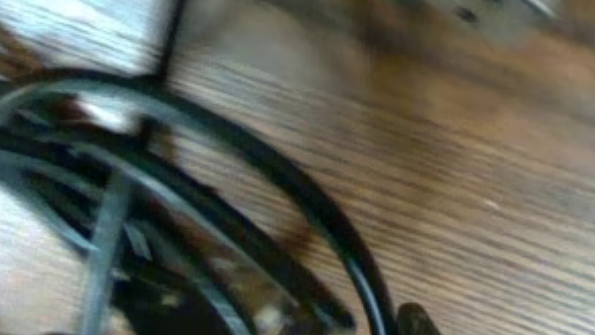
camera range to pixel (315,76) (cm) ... 9.6
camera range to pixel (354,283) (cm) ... 10.5
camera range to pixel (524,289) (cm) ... 10.3
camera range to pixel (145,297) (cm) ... 13.2
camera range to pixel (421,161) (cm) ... 9.7
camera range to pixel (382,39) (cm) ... 8.9
